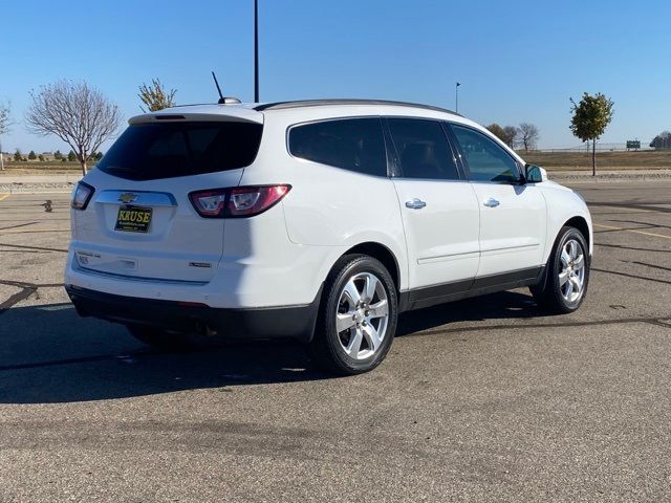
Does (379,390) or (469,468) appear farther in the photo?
(379,390)

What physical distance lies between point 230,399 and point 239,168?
1423mm

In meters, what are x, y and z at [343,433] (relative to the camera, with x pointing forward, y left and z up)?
(3.75, -0.04, -0.98)

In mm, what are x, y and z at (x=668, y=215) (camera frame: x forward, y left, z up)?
(15977, -7669, 833)

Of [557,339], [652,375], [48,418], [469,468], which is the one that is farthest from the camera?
[557,339]

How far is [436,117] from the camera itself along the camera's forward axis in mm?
5613

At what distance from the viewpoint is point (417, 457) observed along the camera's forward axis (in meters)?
3.45

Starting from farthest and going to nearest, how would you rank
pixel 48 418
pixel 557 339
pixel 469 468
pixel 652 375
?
pixel 557 339, pixel 652 375, pixel 48 418, pixel 469 468

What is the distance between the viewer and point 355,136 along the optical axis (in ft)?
16.0

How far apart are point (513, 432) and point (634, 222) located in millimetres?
11974

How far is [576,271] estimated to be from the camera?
6.70 m

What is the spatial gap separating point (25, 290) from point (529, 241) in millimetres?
5228

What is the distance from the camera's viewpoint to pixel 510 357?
515 centimetres

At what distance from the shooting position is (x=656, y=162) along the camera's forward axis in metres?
68.8

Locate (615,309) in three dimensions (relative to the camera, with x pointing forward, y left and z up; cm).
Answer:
(669, -270, -56)

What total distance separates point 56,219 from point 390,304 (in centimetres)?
1194

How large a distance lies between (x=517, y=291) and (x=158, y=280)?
15.3ft

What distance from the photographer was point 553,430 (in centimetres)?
380

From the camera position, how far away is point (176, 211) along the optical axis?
416 cm

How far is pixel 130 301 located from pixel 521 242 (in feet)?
11.1

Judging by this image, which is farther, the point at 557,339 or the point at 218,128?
the point at 557,339

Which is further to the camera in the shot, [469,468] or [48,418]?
[48,418]

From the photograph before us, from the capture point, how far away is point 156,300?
13.7 feet
